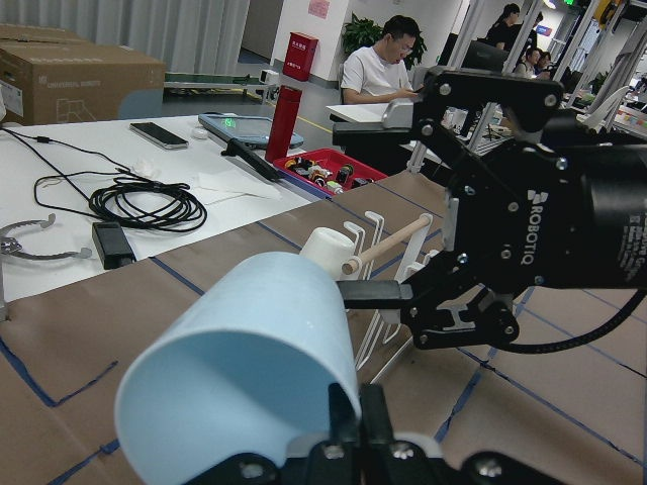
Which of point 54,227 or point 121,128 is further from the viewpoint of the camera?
point 121,128

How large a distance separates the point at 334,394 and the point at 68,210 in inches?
35.08

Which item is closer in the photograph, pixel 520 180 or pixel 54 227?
pixel 520 180

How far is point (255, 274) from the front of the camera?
0.18m

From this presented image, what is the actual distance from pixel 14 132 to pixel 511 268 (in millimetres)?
1212

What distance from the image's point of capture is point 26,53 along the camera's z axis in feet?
8.10

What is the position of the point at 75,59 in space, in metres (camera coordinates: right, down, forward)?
(-1.398, -1.035, 2.606)

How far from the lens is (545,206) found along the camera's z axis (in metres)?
0.22

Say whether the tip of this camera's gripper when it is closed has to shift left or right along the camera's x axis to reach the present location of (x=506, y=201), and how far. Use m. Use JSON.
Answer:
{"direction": "right", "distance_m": 0.073}

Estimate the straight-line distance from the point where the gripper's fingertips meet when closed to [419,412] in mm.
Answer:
468

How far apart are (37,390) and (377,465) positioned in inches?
18.46

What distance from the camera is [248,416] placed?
0.597 ft

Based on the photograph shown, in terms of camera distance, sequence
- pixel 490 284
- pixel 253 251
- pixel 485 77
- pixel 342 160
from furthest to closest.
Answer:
pixel 342 160 → pixel 253 251 → pixel 490 284 → pixel 485 77

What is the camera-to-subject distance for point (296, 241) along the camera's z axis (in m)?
0.87

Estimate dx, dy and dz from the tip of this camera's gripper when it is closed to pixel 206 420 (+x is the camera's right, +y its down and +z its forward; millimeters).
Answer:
(-56, 7, 10)

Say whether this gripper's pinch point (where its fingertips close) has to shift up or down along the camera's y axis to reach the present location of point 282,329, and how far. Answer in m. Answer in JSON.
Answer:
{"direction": "up", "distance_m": 0.033}

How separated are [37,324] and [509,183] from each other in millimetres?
534

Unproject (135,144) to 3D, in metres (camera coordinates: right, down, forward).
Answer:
(-0.496, -0.260, 1.225)

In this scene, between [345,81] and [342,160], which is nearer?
[342,160]

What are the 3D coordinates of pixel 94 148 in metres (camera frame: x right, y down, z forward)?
(-0.563, -0.235, 1.140)

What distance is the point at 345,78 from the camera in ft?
9.16

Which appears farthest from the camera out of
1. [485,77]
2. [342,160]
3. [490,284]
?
[342,160]

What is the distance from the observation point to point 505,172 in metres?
0.22

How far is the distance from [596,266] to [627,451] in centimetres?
57.7

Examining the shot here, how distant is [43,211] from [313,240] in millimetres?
576

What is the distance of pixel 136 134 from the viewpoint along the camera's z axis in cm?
128.4

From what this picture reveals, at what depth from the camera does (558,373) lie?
2.462 feet
